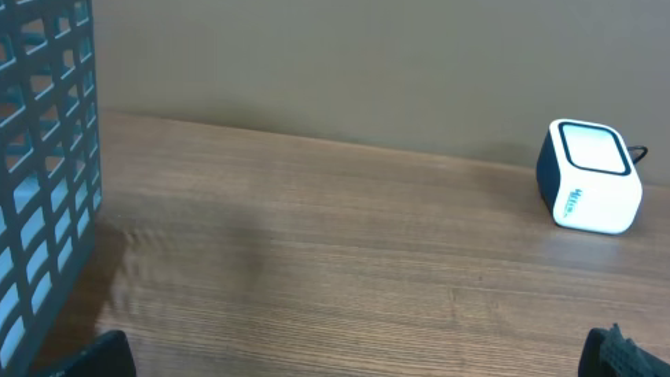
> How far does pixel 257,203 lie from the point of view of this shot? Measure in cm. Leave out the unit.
46.7
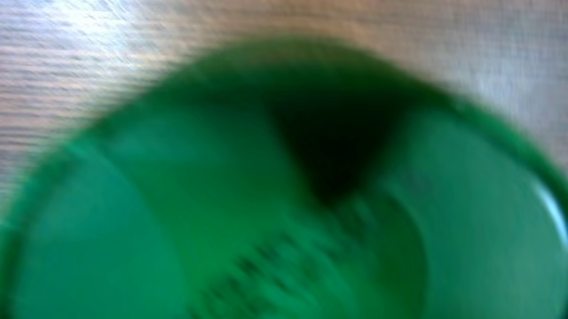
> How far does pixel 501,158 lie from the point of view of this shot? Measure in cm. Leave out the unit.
11.3
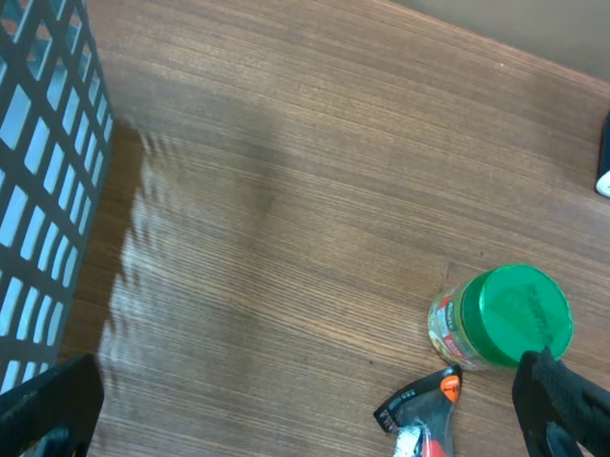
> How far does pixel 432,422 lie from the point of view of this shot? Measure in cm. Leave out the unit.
30.0
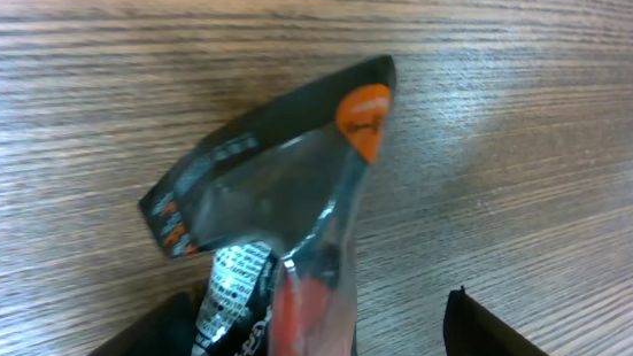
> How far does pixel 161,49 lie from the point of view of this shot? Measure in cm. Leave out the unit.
9.3
